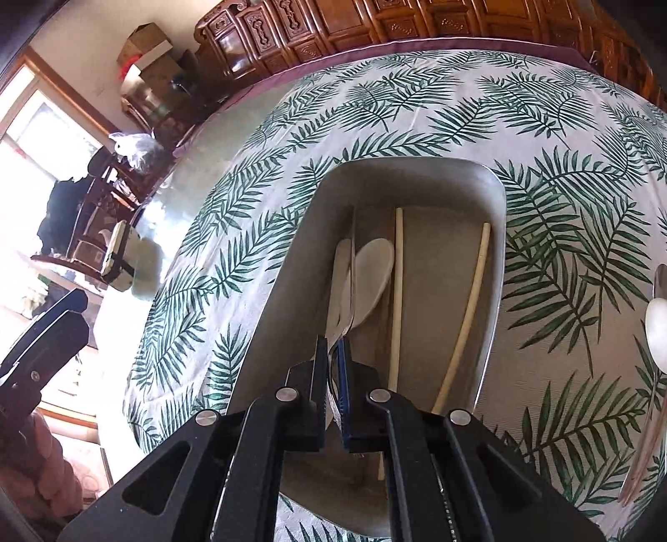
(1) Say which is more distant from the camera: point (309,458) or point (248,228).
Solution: point (248,228)
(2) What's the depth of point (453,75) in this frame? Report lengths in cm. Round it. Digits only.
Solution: 26
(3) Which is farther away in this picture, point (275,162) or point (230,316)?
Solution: point (275,162)
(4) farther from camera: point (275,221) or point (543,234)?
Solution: point (275,221)
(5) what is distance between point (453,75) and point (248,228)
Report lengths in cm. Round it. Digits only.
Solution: 37
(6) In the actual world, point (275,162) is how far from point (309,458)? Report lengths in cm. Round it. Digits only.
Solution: 34
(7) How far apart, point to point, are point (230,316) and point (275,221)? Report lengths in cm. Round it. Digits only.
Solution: 11
